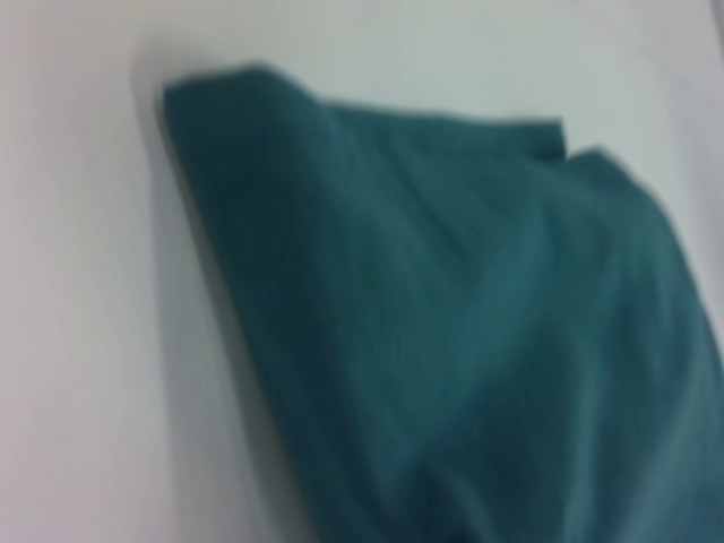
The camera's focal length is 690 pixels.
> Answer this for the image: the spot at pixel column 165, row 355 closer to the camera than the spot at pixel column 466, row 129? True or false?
True.
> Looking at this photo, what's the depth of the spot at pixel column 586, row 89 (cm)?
47.0cm.
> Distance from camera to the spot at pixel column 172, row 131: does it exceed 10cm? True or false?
True.
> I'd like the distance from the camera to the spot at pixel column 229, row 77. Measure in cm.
23.4cm.
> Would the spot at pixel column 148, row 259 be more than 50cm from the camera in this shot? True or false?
False.
